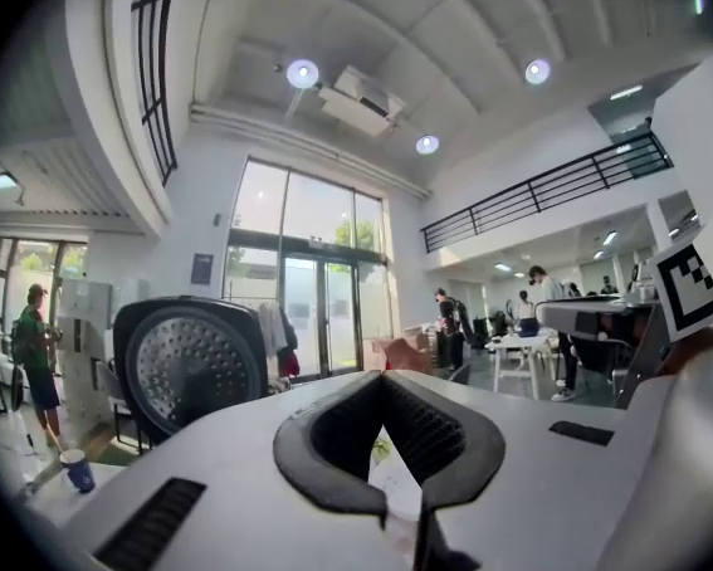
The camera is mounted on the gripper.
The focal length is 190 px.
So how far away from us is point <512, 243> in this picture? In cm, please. 322.9
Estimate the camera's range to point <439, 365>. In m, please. 3.584
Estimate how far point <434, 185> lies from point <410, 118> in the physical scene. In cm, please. 205.7
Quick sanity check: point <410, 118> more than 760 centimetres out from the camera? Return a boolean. false
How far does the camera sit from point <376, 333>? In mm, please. 4277
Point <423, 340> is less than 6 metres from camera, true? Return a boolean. true
